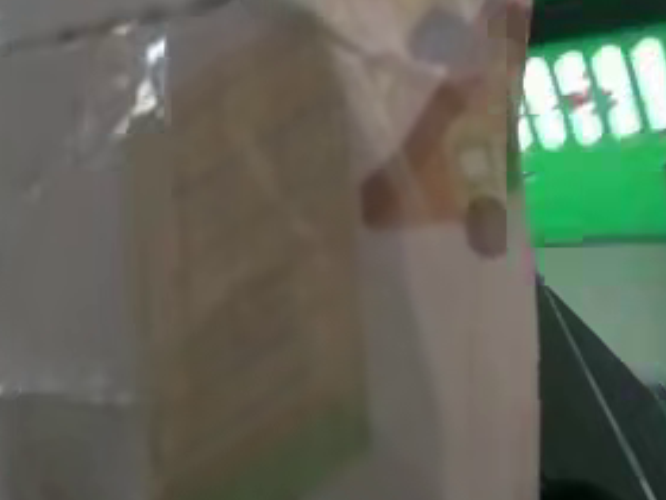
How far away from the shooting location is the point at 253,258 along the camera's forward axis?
0.218 feet

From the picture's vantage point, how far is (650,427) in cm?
7.5

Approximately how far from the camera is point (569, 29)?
1.058 ft

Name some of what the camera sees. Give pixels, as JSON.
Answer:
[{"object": "box", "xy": [212, 108]}]

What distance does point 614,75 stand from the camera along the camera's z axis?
326 mm
